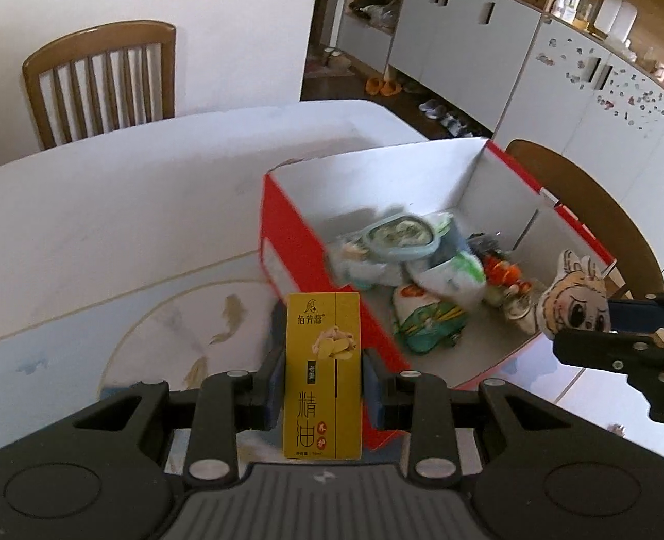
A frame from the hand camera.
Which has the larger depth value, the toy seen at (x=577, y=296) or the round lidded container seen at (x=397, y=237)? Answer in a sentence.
Of the toy seen at (x=577, y=296) and the round lidded container seen at (x=397, y=237), the one sitting further away is the round lidded container.
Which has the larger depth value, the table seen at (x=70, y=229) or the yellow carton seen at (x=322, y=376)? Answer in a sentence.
Of the table seen at (x=70, y=229) and the yellow carton seen at (x=322, y=376), the one sitting further away is the table.
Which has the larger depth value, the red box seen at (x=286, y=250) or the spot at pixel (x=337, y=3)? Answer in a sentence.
Of the red box seen at (x=286, y=250) and the spot at pixel (x=337, y=3), the one sitting further away is the spot at pixel (x=337, y=3).
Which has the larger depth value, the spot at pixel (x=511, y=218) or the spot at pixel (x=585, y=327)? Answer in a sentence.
Of the spot at pixel (x=511, y=218) and the spot at pixel (x=585, y=327), the one sitting further away is the spot at pixel (x=511, y=218).
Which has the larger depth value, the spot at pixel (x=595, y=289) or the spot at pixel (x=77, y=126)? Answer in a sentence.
Of the spot at pixel (x=595, y=289) and the spot at pixel (x=77, y=126), the one sitting further away is the spot at pixel (x=77, y=126).
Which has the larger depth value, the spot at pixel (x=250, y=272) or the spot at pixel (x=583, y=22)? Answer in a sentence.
Of the spot at pixel (x=250, y=272) and the spot at pixel (x=583, y=22), the one sitting further away is the spot at pixel (x=583, y=22).
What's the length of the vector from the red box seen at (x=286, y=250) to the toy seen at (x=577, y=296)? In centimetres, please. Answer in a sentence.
Going straight from the red box seen at (x=286, y=250) to the toy seen at (x=577, y=296) covers 21.4 cm.
